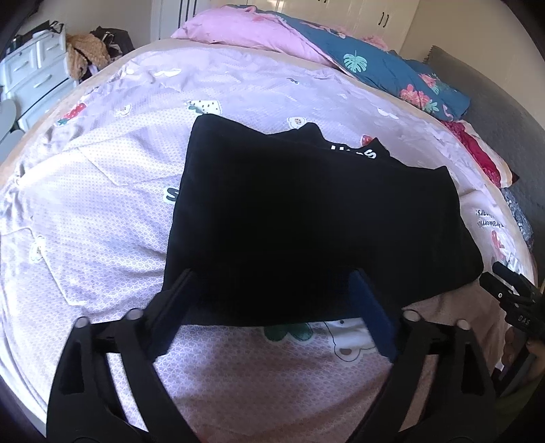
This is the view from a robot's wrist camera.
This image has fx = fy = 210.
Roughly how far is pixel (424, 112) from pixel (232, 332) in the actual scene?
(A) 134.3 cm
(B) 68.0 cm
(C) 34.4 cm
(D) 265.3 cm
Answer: (A) 134.3 cm
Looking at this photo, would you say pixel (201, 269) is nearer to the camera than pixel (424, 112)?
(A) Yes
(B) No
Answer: (A) Yes
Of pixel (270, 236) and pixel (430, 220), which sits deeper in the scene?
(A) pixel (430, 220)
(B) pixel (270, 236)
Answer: (A) pixel (430, 220)
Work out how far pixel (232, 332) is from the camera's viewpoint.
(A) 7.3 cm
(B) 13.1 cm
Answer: (B) 13.1 cm
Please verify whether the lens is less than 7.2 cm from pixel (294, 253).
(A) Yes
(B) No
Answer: (B) No
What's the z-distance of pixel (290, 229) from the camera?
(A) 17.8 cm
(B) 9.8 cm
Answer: (A) 17.8 cm
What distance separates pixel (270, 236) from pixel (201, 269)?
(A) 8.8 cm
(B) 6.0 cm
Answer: (B) 6.0 cm
